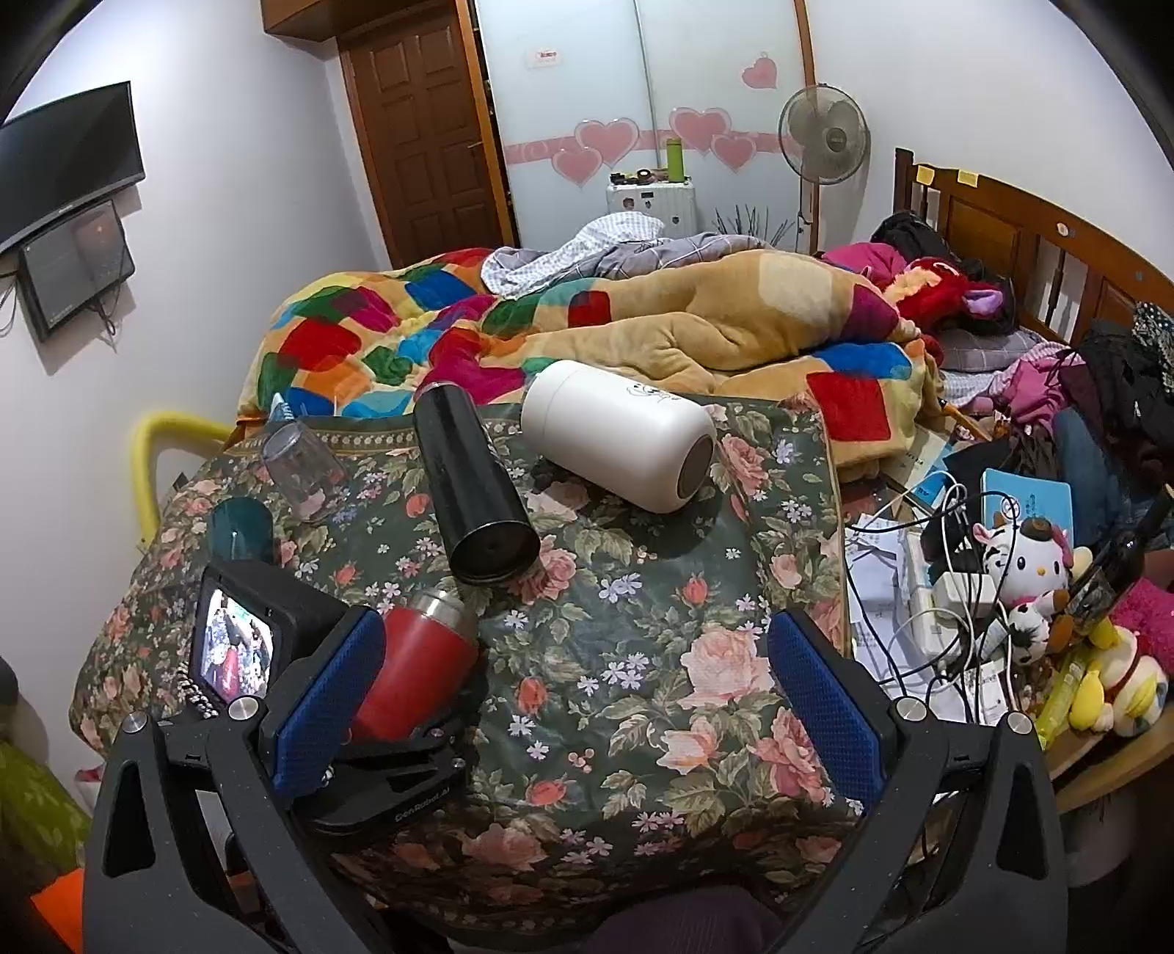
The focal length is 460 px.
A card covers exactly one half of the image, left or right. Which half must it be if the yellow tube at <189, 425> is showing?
right
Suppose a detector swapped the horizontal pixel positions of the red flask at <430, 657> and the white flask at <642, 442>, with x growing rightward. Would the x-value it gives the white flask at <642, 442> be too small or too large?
too small
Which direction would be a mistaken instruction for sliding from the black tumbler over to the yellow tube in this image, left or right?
right
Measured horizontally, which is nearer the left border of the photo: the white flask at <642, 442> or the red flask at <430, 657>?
the red flask
